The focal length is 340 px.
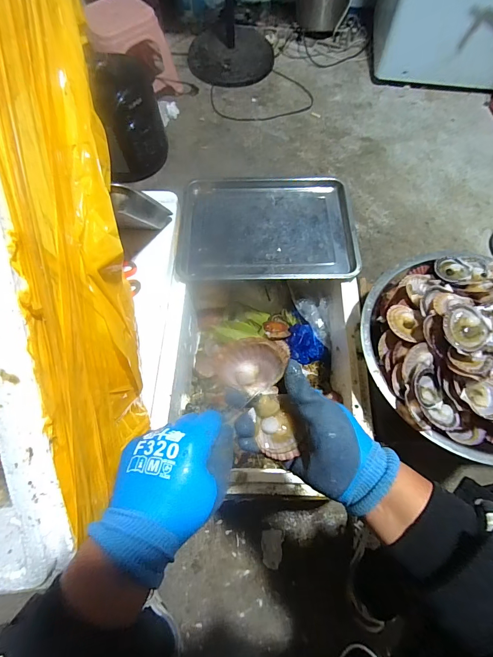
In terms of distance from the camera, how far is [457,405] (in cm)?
51.7

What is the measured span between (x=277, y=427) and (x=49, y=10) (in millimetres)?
492

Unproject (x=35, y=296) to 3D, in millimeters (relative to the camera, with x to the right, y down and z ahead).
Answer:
(-177, -27, 284)

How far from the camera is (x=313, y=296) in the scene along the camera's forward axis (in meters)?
0.818

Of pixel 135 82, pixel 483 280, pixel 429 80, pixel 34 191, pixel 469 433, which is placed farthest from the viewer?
pixel 429 80

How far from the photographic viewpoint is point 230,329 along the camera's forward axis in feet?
2.697

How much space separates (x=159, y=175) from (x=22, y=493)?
1.186 meters

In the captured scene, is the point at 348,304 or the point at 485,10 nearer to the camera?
the point at 348,304

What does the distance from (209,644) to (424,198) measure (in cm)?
139.4

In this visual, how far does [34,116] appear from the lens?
0.307 metres

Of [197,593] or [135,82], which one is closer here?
[197,593]

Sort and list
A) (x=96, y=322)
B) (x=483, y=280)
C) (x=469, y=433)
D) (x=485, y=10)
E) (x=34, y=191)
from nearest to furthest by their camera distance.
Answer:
(x=34, y=191) < (x=96, y=322) < (x=469, y=433) < (x=483, y=280) < (x=485, y=10)

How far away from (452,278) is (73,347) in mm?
630

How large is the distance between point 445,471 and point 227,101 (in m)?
1.527

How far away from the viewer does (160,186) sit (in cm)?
123.5

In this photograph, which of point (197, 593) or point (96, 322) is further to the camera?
point (197, 593)

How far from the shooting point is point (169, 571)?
738mm

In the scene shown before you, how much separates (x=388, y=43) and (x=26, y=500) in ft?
5.943

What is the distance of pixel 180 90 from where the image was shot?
1.424 meters

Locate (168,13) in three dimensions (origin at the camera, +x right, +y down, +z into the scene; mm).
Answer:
(-346, -1406, 1512)

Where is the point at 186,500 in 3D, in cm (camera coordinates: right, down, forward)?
(-5.1, 14.6, 28.9)

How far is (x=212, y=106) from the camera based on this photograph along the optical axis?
1402mm

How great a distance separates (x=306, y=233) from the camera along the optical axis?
0.778 meters
